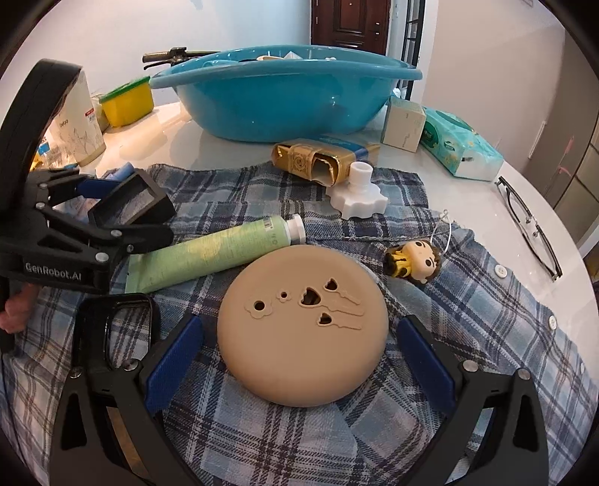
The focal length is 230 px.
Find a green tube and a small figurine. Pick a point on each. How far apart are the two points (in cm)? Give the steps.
Green tube: at (210, 251), depth ~ 12.2 cm
Small figurine: at (416, 258), depth ~ 11.7 cm
Offset across the image ~ 11.5 cm
Depth offset = 12.2 - 11.7 = 0.5 cm
Distance = sqrt(offset across the image**2 + depth offset**2) = sqrt(11.5**2 + 0.5**2) = 11.5 cm
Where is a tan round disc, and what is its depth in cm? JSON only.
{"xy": [303, 337], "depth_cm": 9.4}
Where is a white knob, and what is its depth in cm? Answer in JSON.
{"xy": [358, 194], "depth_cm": 14.7}
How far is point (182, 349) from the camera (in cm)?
8.4
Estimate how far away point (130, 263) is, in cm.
12.4
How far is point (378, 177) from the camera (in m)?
0.19
